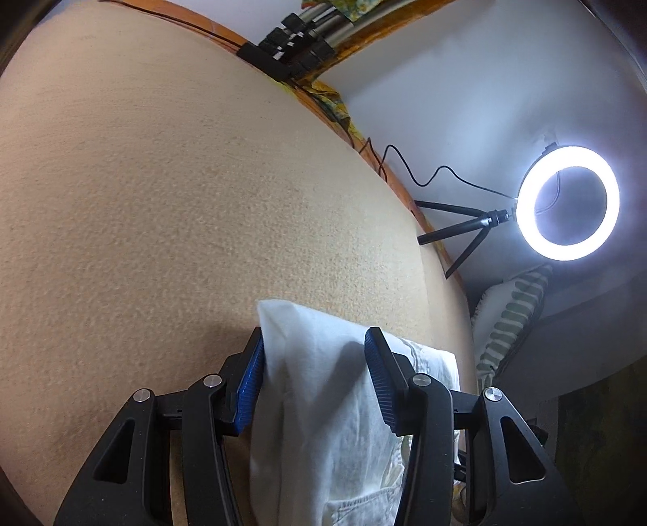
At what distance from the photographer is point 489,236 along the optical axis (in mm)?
574

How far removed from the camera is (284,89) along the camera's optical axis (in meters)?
0.229

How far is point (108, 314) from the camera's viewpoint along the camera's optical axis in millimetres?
68

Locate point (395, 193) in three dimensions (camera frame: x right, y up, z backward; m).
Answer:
(0.131, 0.128, -0.398)

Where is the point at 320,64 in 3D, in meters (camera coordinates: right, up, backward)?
(0.003, 0.245, -0.225)

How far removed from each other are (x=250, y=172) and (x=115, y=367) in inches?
5.35

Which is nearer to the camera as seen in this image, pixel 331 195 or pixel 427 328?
pixel 331 195

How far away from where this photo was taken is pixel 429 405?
6.1 centimetres

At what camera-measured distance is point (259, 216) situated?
14.6 centimetres

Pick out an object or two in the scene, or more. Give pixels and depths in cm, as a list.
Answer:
- tan blanket (170, 211): 10.2 cm

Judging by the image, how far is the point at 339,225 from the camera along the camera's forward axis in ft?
0.692

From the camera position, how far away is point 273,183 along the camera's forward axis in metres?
0.164

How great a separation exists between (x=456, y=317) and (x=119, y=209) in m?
0.599

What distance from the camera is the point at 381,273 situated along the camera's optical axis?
24.1cm

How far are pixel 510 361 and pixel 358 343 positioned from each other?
155.0cm

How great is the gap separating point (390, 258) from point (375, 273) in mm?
50

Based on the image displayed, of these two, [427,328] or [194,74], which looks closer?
[194,74]

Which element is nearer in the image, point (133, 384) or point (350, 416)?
point (133, 384)
